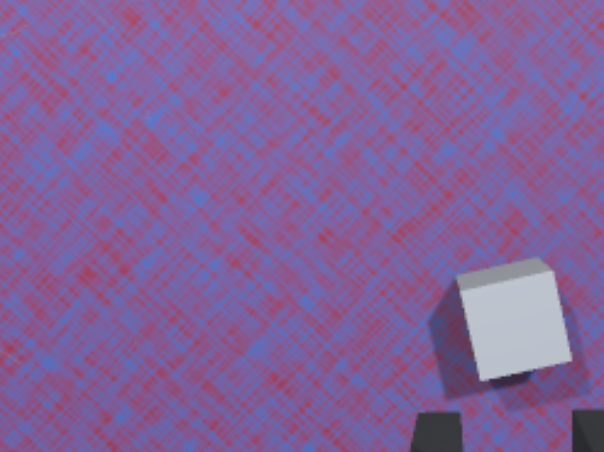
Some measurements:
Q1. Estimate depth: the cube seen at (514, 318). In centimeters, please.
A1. 17.3 cm

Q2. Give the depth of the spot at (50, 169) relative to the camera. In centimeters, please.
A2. 21.5 cm

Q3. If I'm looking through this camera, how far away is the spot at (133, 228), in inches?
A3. 8.4 in

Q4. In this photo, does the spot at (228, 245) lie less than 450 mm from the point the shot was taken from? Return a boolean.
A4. True

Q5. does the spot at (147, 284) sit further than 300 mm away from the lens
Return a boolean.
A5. False

